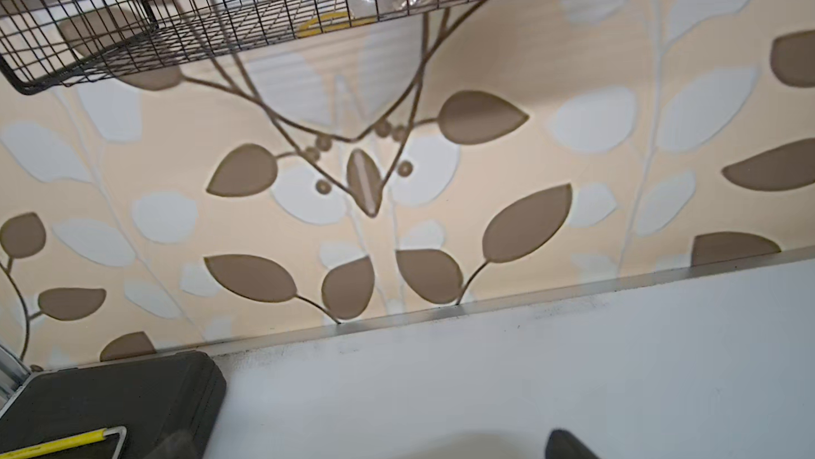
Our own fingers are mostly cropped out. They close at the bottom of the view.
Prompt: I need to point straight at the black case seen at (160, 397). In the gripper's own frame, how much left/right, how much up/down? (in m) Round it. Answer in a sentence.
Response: The sideways and vertical offset from the gripper's axis to the black case seen at (160, 397) is 0.21 meters left and 0.21 meters down.

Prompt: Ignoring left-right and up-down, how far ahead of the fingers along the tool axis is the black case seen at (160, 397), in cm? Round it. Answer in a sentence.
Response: The gripper's remaining advance to be level with the black case seen at (160, 397) is 21 centimeters.

